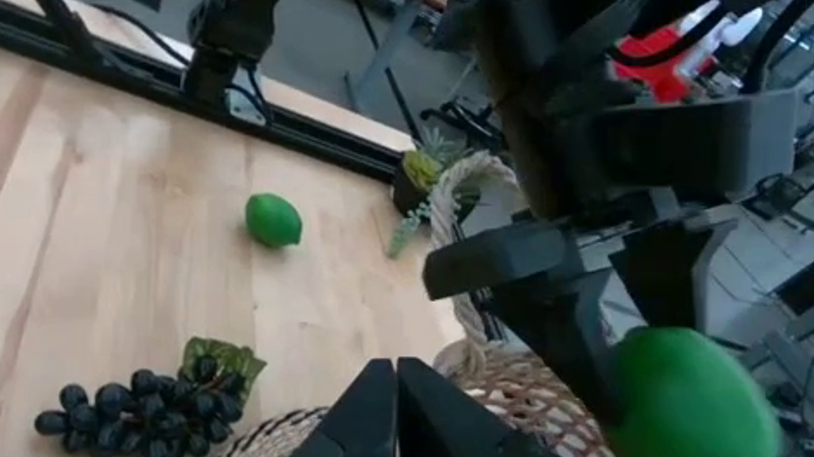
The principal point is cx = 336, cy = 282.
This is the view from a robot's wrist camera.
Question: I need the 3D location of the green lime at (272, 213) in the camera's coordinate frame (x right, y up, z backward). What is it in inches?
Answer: (-2.6, 2.8, -22.8)

